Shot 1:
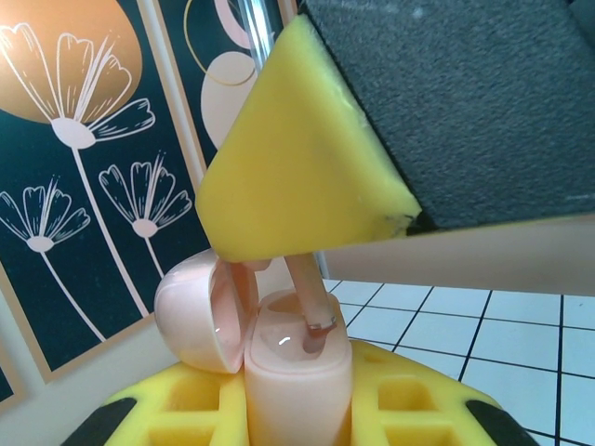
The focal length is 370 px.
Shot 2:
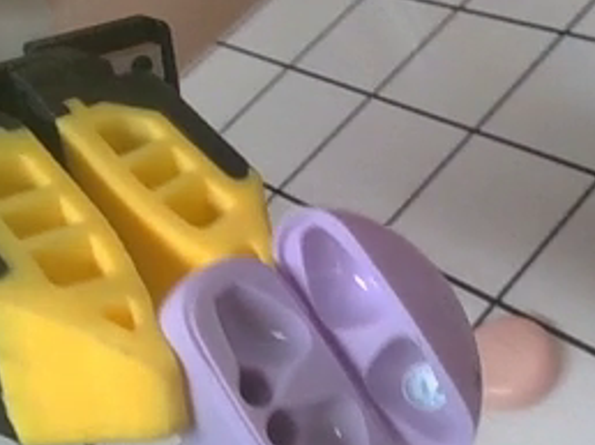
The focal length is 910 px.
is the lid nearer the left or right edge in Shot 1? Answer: left
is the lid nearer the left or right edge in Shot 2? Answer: right
